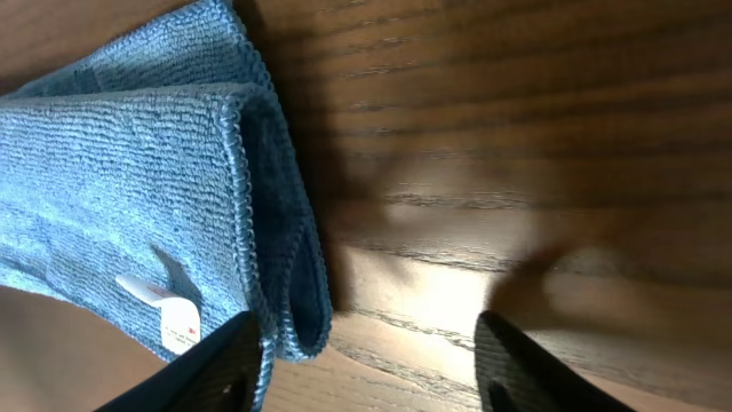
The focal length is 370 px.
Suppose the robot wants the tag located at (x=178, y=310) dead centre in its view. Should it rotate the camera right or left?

left

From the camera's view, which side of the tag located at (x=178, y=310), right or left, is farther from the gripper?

left

